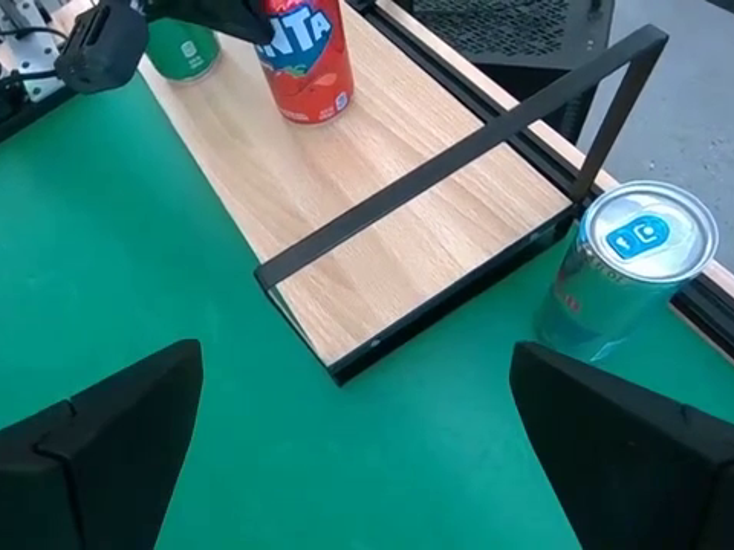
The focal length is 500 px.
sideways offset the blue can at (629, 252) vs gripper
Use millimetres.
130 to the right
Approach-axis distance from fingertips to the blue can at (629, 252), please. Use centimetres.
11.4
